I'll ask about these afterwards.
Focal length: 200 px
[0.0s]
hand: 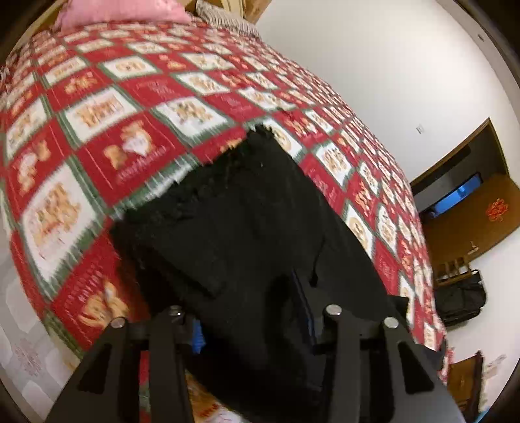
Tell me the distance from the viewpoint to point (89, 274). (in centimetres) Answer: around 10.1 centimetres
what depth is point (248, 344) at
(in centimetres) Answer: around 8.9 centimetres
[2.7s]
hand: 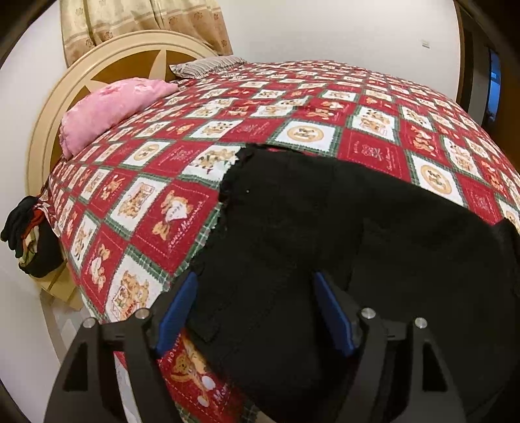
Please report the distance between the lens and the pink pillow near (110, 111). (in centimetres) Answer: around 56.3 centimetres
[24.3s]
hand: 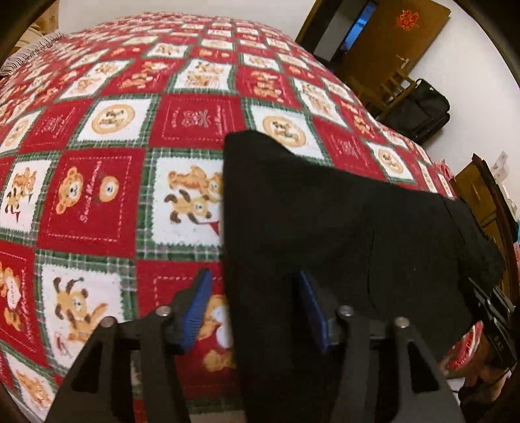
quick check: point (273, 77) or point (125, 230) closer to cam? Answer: point (125, 230)
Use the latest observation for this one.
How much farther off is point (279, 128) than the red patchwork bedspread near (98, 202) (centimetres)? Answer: around 9.3 centimetres
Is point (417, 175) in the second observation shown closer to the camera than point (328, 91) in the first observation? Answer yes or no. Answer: yes
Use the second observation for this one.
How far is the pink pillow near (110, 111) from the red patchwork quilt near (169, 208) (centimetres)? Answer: around 76.2 centimetres
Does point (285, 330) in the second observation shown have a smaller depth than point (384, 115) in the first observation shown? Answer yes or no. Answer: yes
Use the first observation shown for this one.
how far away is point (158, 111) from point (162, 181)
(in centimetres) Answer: around 10.4 centimetres
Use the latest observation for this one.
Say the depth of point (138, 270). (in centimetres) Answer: around 10.8 centimetres
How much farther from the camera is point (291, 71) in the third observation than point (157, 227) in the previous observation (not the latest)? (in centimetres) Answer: 14.2 centimetres
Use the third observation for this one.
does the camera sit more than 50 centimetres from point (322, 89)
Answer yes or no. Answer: no
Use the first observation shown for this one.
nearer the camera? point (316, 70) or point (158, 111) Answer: point (158, 111)
